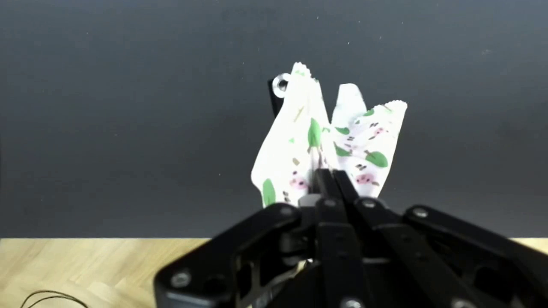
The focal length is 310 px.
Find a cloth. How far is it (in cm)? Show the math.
Position in the image: (349, 144)
Opposite edges: (270, 130), (388, 174)
Size in pixels = √((388 − 270)² + (174 − 130)²) = 126 px
Physical size ≈ 7.2 cm
Distance = focal length × physical size ÷ size in pixels = 310 × 7.2 ÷ 126 = 17.7 cm
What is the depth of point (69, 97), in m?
0.46
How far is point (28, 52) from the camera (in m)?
0.43
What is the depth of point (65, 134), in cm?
48.0
